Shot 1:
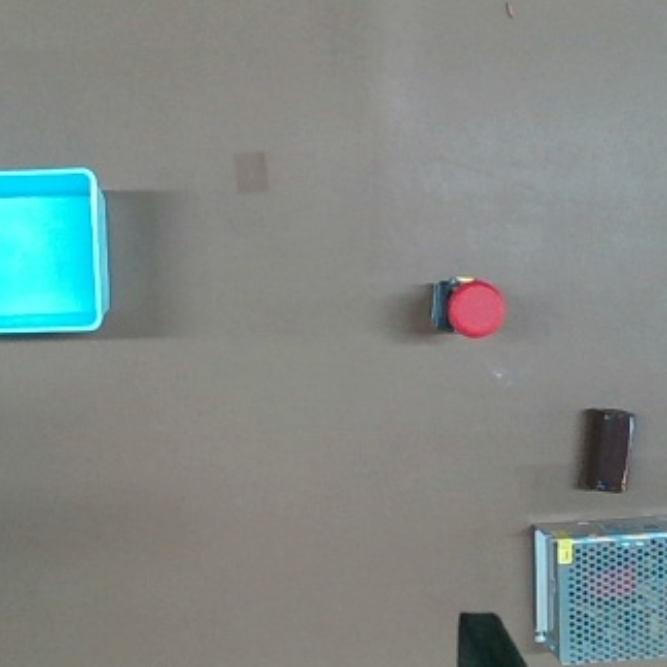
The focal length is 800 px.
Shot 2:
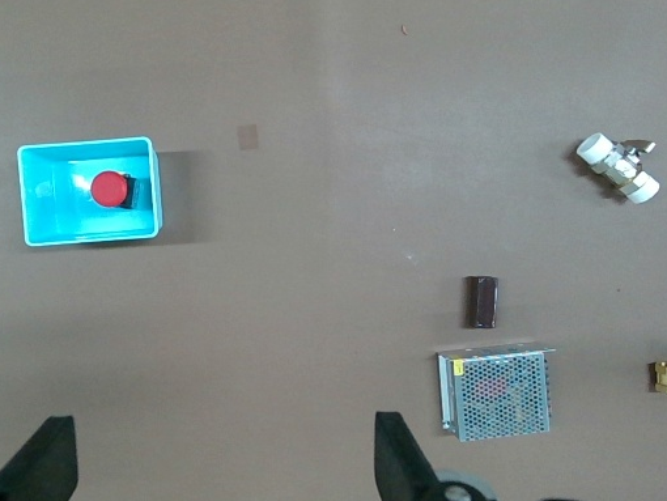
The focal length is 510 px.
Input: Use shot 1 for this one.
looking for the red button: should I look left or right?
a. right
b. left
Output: a. right
